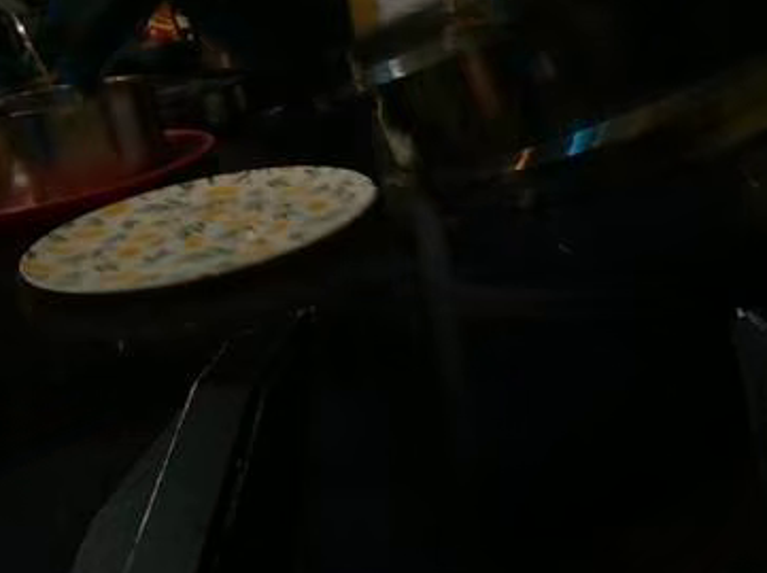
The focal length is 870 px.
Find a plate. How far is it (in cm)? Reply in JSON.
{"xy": [217, 226], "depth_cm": 43.3}
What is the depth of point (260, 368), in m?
0.089
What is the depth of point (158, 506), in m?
0.073
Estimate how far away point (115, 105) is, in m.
0.546
